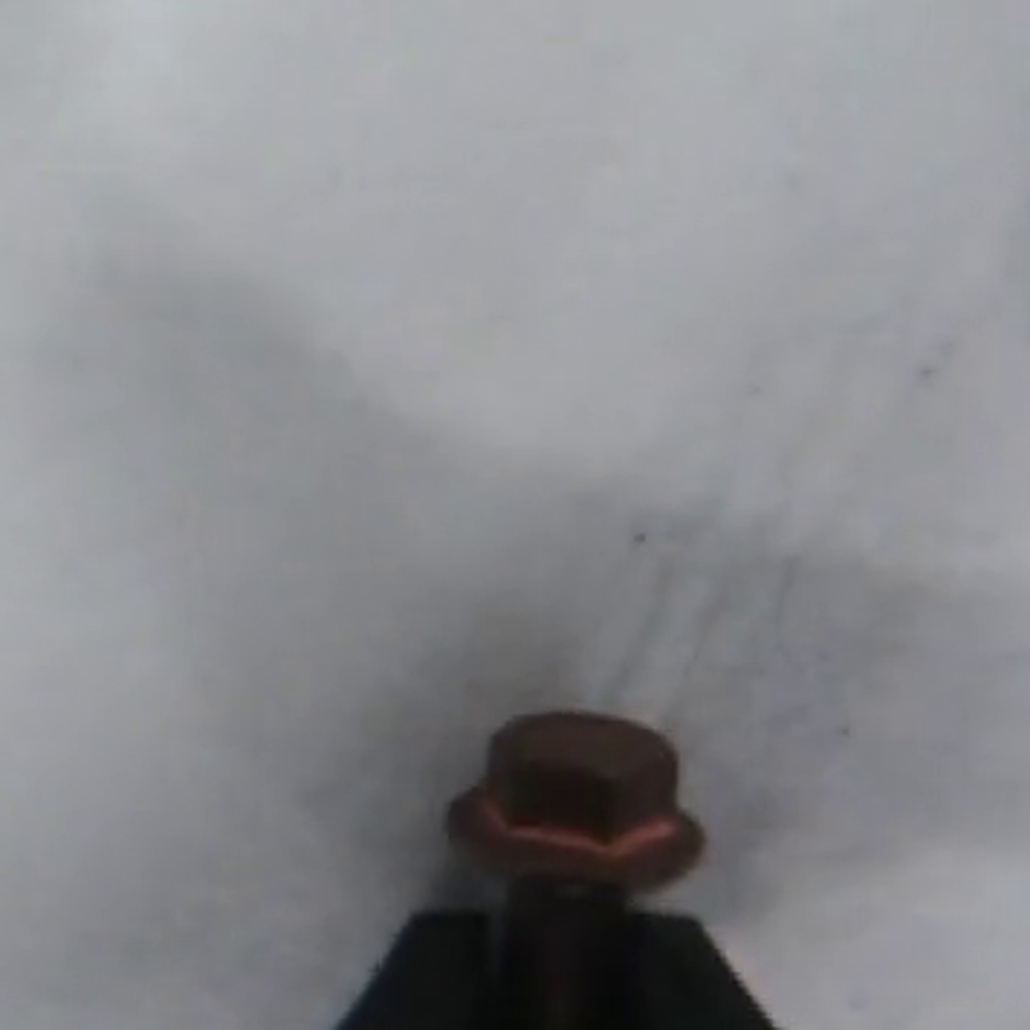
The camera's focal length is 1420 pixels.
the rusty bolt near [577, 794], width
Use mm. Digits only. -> 16
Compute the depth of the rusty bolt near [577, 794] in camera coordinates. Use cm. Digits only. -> 10.9
